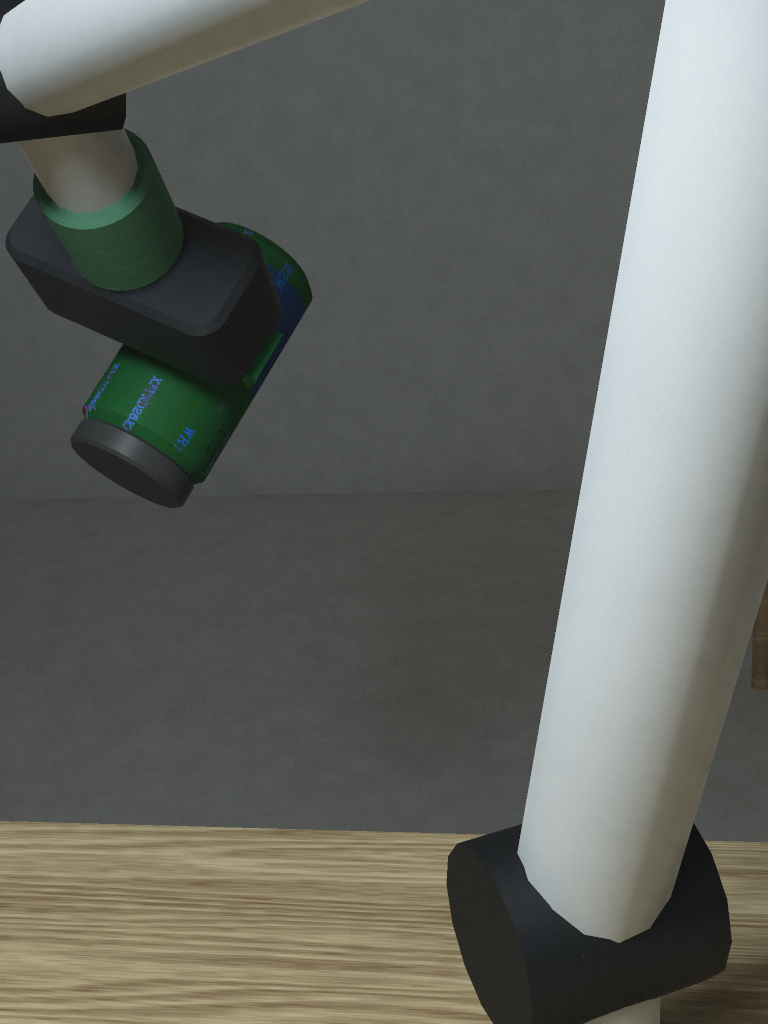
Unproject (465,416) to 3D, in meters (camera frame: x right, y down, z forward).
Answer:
(0.194, -0.227, 3.173)

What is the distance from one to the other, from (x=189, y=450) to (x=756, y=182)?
0.53m

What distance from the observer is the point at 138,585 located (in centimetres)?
288.3

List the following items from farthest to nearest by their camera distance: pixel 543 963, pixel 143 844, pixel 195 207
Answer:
pixel 195 207, pixel 143 844, pixel 543 963

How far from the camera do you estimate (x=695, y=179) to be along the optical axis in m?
0.21

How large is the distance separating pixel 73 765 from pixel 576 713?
205.4cm

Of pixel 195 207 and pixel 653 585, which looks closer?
pixel 653 585

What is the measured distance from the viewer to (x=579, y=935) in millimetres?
342

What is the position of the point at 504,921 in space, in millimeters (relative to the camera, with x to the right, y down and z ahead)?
(31, 106, 345)

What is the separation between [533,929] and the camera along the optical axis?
1.114 feet

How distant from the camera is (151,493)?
2.434 ft

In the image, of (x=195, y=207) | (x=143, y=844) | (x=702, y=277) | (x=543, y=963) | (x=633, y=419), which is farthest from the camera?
(x=195, y=207)

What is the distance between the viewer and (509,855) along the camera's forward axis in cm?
35.4

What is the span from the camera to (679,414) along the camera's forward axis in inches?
9.48

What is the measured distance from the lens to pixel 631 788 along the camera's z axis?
0.30m

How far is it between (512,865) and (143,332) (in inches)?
14.98

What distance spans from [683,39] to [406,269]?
2.89 metres

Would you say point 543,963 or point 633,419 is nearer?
point 633,419

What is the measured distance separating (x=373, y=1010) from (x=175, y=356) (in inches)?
12.72

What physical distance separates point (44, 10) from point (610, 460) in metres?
0.28

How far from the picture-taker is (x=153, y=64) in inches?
15.79

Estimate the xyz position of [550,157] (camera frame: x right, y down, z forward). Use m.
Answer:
(0.364, -0.774, 2.914)
